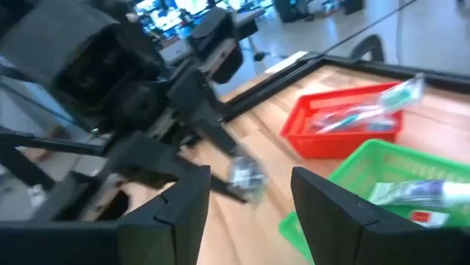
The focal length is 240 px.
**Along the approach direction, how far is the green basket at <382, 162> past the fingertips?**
14.2 centimeters

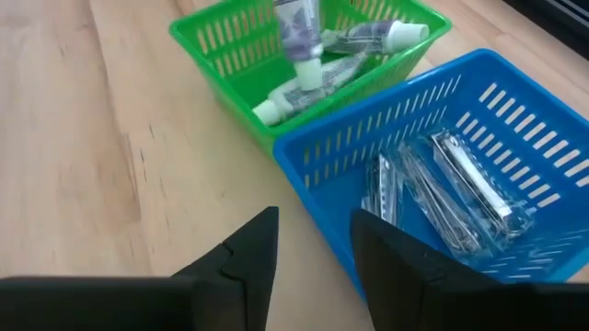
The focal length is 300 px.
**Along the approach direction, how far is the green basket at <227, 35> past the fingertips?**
14.4 centimeters

